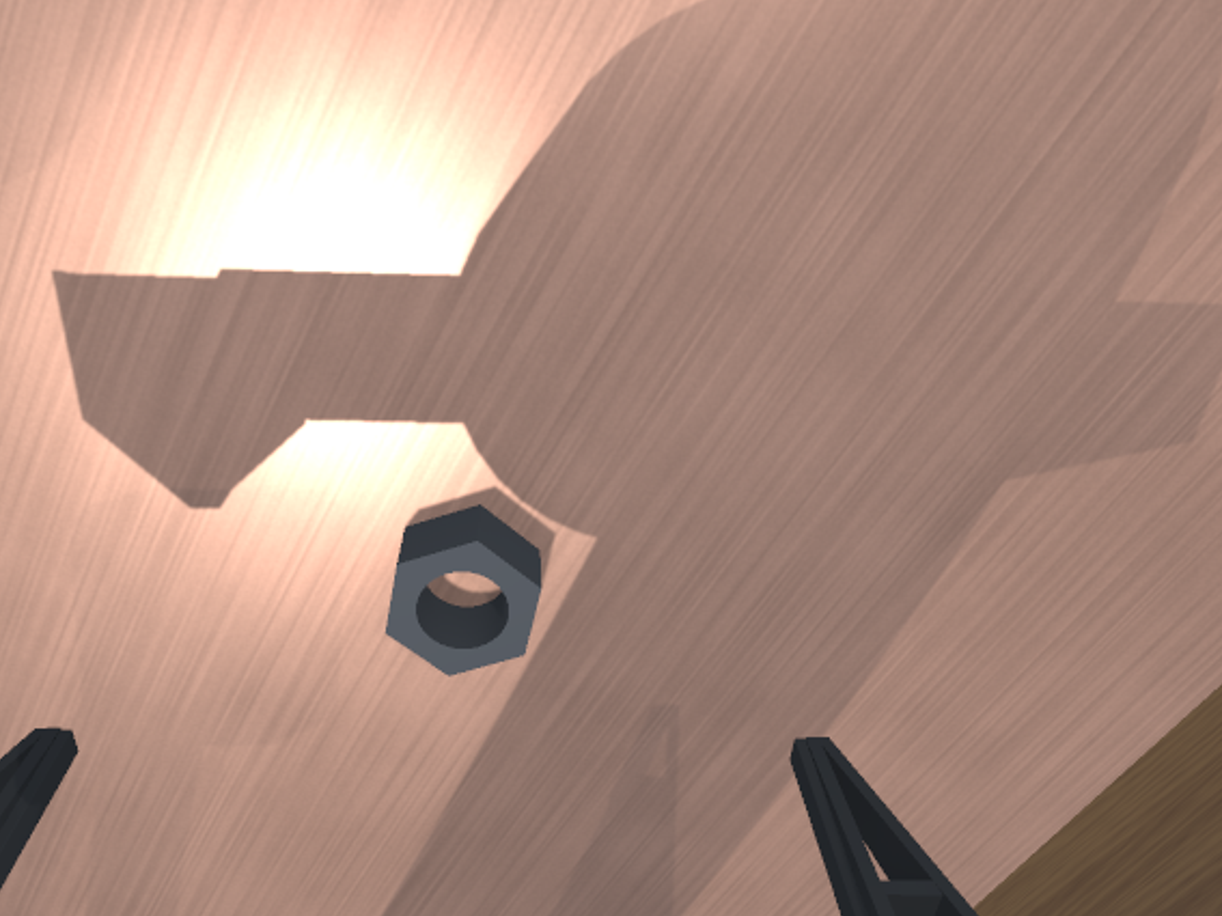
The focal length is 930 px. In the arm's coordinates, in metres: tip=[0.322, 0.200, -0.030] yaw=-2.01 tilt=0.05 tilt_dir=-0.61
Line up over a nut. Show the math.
Nut: at (464, 626)
Going straight down, the gripper lands at: (458, 562)
Gap right in the image ≈ 0.002 m
Gap up in the image ≈ -0.010 m
Image right, in the arm's axes = (cos(yaw), sin(yaw)) = (cos(-2.01), sin(-2.01)) = (-0.425, -0.905)
Image up, in the arm's axes = (-sin(yaw), cos(yaw)) = (0.905, -0.425)
Move = gap right · image right + gap up · image up = 0.002 · (-0.425, -0.905) + (-0.010) · (0.905, -0.425) = (-0.010, 0.002) m
Target = tip + move = (0.322, 0.200) + (-0.010, 0.002) = (0.312, 0.202) m
Length of the move = √((-0.010)² + 0.002²) = 0.010 m
Lined up already (within 0.02 m)? 0.010 < 0.02, so yes
